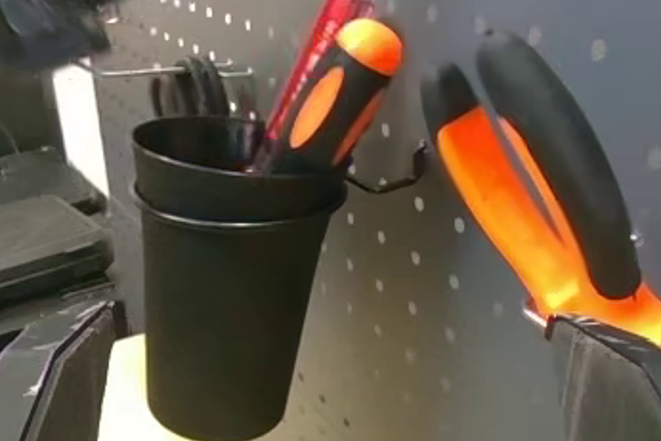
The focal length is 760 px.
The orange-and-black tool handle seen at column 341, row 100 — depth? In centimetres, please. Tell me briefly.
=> Somewhere near 24.2 cm.
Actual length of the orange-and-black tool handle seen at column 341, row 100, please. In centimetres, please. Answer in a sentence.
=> I'd guess 5.3 cm.
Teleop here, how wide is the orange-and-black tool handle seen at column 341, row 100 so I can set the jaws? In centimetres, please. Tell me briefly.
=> About 2.4 cm.
